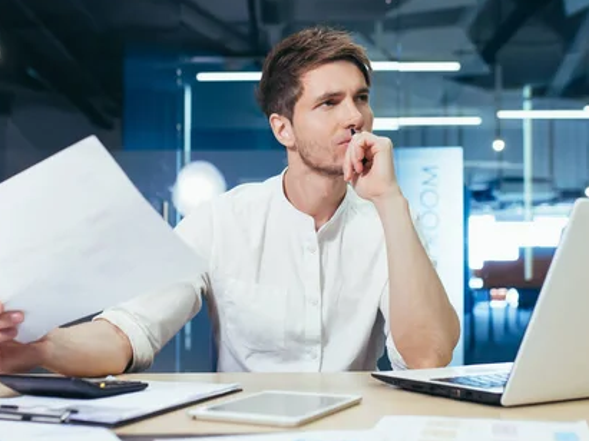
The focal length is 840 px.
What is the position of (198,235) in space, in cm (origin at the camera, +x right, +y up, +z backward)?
(-22, -3, -195)

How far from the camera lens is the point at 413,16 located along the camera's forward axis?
12.7ft

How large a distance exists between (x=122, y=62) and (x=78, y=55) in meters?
0.20

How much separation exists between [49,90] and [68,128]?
0.64 ft

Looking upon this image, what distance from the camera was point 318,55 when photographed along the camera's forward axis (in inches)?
81.0

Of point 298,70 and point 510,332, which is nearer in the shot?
point 298,70

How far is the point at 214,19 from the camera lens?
390cm

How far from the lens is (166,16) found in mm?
3888

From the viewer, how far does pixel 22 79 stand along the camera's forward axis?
3.95m

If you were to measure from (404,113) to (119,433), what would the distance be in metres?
3.10

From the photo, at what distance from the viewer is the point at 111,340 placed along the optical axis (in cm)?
150

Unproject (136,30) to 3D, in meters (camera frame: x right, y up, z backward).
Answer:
(-0.73, 0.88, -3.92)

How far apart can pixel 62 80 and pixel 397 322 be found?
273 cm

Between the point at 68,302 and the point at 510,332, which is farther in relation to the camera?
the point at 510,332

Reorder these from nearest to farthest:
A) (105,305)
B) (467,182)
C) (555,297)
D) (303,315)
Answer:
(555,297) < (105,305) < (303,315) < (467,182)

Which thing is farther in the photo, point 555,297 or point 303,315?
point 303,315

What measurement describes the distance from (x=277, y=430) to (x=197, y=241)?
1.07m

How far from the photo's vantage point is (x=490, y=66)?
12.7 ft

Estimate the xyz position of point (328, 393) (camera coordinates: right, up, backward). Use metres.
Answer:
(0.05, -0.24, -1.19)

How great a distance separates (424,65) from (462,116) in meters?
0.30

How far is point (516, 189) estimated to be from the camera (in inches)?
150

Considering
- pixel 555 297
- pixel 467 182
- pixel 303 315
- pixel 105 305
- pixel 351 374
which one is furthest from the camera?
pixel 467 182

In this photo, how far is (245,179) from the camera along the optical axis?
12.7 feet
